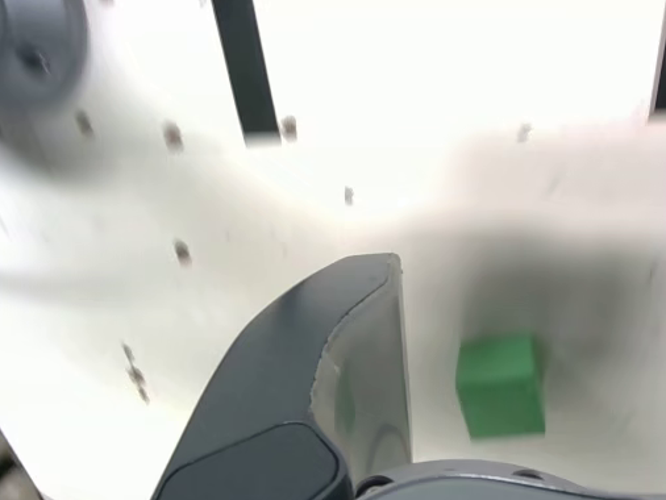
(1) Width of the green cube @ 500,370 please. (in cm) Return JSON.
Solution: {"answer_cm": 4.3}
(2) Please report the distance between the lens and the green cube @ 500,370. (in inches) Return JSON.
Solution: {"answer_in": 10.5}
